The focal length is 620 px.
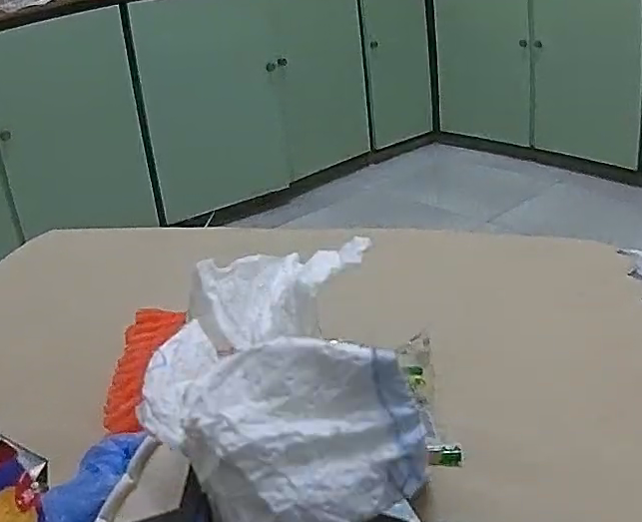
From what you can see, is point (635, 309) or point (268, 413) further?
point (635, 309)

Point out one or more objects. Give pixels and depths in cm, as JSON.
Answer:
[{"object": "crumpled white paper", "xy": [287, 437], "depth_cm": 9.5}]

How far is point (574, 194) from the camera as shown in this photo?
76.29 inches

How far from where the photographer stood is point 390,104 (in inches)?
91.52

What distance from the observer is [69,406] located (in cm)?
31.2

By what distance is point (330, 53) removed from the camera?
2040mm

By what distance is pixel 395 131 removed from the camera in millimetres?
2380

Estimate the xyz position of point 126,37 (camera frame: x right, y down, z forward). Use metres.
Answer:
(-0.514, -0.618, 1.526)

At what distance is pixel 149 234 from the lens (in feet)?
1.748

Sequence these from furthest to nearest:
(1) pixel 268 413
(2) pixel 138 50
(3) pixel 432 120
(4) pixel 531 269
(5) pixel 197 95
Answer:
(3) pixel 432 120 > (5) pixel 197 95 > (2) pixel 138 50 > (4) pixel 531 269 > (1) pixel 268 413

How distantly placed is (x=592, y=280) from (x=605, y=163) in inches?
75.12

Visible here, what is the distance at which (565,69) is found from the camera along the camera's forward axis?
2.025 meters

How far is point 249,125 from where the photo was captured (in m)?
1.879

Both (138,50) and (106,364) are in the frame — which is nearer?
(106,364)

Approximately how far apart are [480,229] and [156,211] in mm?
953

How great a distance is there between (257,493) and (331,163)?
211.4cm

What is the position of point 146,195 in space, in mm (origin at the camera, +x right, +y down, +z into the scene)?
(-497, -195, 1702)

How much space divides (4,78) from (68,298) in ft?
3.858
